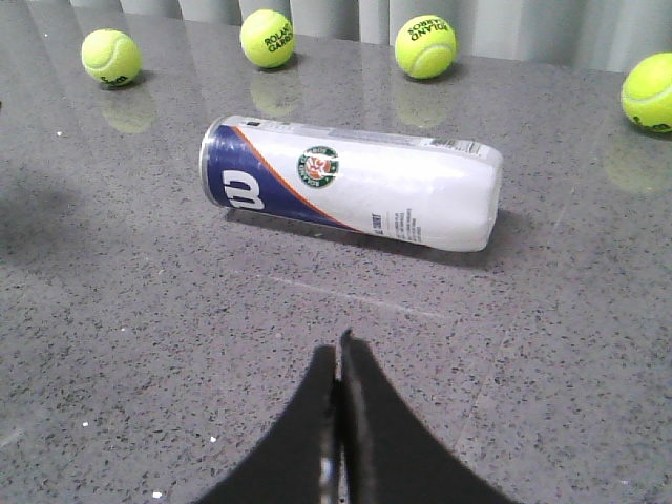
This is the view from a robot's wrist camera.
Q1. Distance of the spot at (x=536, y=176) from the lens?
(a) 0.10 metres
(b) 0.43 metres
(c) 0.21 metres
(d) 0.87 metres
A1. (b) 0.43 metres

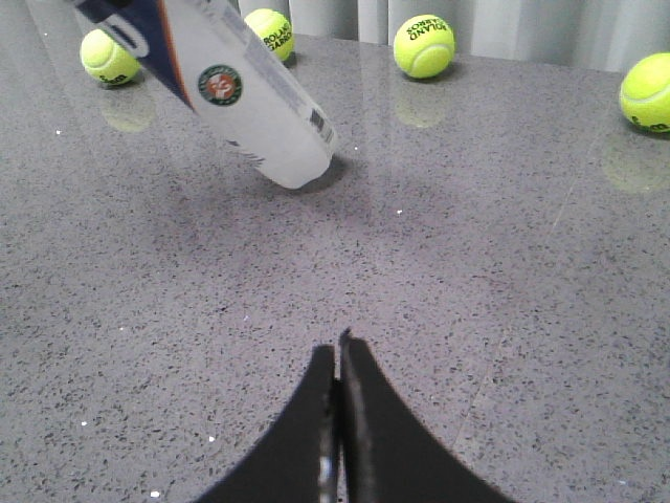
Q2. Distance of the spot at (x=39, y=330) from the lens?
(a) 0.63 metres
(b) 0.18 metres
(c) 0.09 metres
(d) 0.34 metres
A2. (d) 0.34 metres

